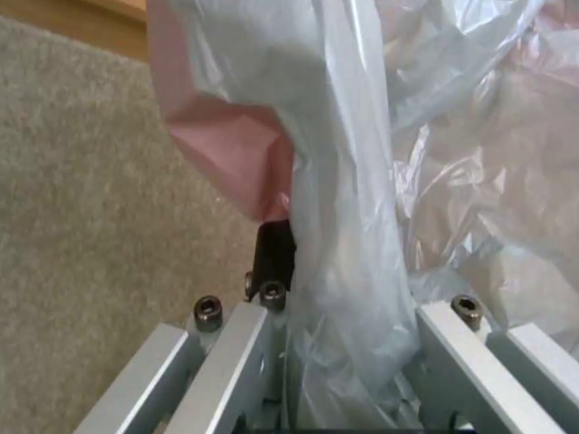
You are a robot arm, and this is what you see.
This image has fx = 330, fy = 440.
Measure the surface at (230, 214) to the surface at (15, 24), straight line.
28.6 cm

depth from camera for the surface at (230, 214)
37.8 cm

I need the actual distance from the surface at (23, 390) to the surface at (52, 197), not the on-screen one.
13.3 cm

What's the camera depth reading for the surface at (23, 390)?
26.4 cm

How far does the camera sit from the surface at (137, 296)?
31.7 cm

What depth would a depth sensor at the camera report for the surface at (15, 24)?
35.3 cm

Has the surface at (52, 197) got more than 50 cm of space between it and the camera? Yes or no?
No

